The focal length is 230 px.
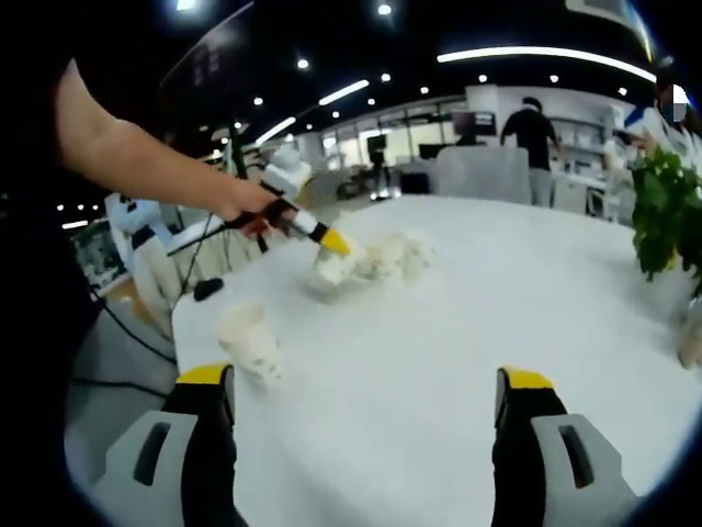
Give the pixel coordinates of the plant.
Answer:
[667, 202]

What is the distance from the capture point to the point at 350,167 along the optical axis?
215.58 inches

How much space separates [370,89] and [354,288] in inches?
222.65

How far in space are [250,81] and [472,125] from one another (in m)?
3.423

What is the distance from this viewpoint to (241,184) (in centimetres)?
30.0

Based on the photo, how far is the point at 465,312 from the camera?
32.6 centimetres

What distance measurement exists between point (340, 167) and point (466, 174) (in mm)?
5100

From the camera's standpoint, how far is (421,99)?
4476 mm

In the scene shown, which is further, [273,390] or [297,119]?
[297,119]

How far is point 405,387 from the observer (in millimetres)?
234

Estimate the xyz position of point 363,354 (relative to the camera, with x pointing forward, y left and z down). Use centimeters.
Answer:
(29.3, -0.2, 11.5)

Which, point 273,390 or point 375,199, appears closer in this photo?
point 273,390

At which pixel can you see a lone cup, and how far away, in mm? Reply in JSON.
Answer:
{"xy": [248, 343], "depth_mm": 211}

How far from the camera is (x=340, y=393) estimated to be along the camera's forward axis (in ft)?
0.787

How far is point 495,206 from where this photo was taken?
80.9 centimetres

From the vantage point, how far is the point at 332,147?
5303 mm

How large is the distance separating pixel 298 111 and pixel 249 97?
173.2cm

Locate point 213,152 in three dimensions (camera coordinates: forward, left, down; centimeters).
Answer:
(493.0, 414.5, -321.8)

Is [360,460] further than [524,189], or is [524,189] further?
[524,189]
